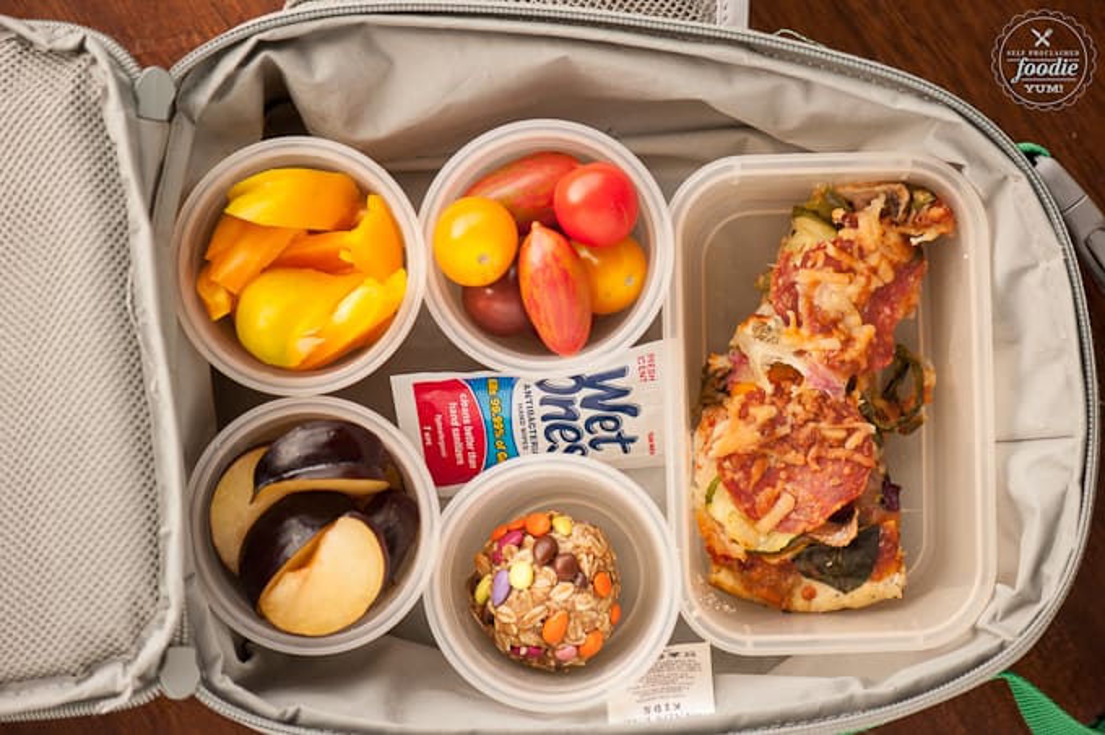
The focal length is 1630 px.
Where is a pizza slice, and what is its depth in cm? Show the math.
Location: (816, 408)
Edges: (774, 604), (868, 184)
Span in pixels = √((868 - 774)² + (604 - 184)²) = 430 px
True span ≈ 15.2 cm
Distance from the camera = focal length · true span / span in pixels = 1630 · 15.2 / 430 = 57.6 cm
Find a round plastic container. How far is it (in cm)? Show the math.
Location: (221, 329)
Edges: (280, 394), (296, 137)
Span in pixels = √((296 - 280)² + (394 - 137)²) = 257 px
True span ≈ 8.8 cm
Distance from the camera = focal length · true span / span in pixels = 1630 · 8.8 / 257 = 55.8 cm
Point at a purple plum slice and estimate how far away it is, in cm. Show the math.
Location: (324, 459)
Edges: (257, 464), (389, 456)
Span in pixels = √((389 - 257)² + (464 - 456)²) = 132 px
True span ≈ 4.4 cm
Distance from the camera = focal length · true span / span in pixels = 1630 · 4.4 / 132 = 54.3 cm
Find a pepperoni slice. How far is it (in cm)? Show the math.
Location: (800, 457)
Edges: (733, 500), (863, 418)
Span in pixels = √((863 - 733)² + (500 - 418)²) = 154 px
True span ≈ 5.4 cm
Distance from the camera = focal length · true span / span in pixels = 1630 · 5.4 / 154 = 57.2 cm
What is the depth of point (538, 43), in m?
0.55
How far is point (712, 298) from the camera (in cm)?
61.4
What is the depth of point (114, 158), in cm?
52.0
